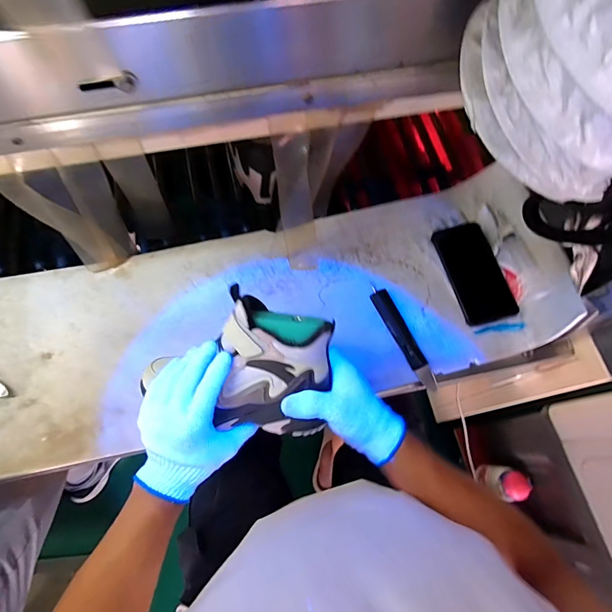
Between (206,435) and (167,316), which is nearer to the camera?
(206,435)

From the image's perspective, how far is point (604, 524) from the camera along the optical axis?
0.678 metres

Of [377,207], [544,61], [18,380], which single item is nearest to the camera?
[544,61]

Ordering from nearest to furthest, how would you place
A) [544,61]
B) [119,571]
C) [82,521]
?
[544,61] → [119,571] → [82,521]

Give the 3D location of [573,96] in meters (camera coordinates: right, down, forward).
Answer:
(0.196, -0.153, 0.292)

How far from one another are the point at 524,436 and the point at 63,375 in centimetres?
95.5

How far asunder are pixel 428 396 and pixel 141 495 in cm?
93.4

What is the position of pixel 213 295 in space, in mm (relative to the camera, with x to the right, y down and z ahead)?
(-145, -15, 584)

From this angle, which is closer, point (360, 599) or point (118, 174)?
point (360, 599)

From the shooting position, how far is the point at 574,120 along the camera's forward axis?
0.299 metres

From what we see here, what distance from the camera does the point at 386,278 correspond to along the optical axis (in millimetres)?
608

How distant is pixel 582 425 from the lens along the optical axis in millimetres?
698

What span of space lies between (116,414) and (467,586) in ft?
1.496

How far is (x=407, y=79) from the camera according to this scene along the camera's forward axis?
1.420 feet

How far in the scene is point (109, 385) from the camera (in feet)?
1.709

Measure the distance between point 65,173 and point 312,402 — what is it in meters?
0.387

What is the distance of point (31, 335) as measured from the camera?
1.812 ft

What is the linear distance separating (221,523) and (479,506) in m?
0.366

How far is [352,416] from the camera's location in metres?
0.417

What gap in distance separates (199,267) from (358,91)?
0.331 metres

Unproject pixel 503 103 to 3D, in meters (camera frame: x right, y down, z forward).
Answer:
(0.165, -0.169, 0.331)

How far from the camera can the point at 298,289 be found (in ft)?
1.953

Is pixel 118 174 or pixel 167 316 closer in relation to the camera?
pixel 118 174
